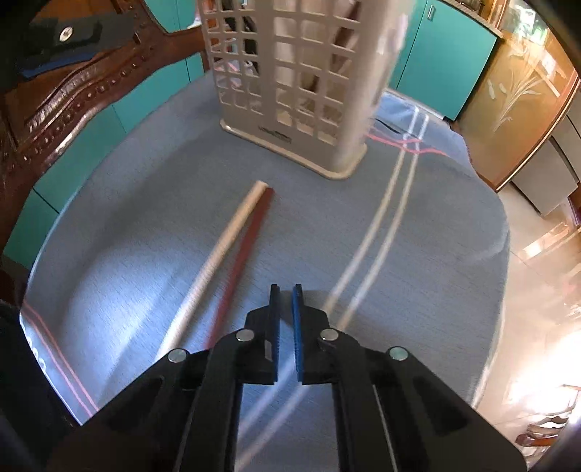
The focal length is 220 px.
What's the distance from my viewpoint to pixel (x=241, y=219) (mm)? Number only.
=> 142
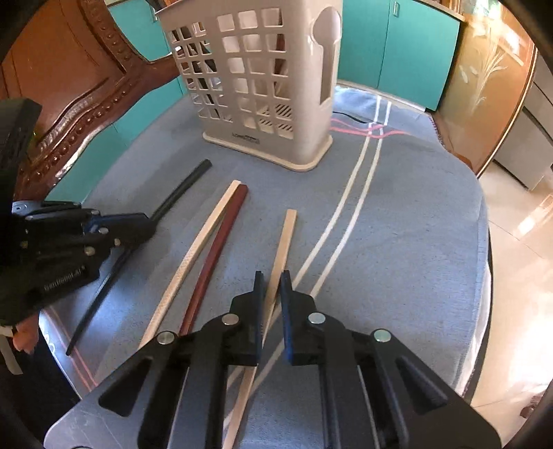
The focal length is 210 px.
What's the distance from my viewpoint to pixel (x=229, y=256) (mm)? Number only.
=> 141
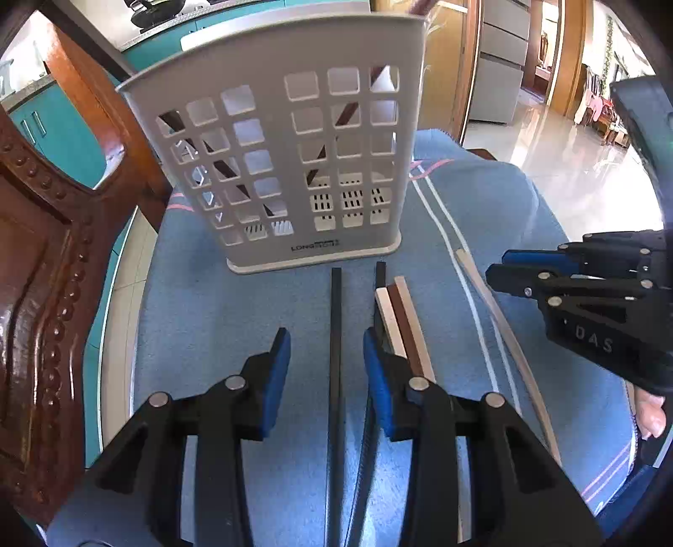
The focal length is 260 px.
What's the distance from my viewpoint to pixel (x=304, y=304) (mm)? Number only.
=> 174
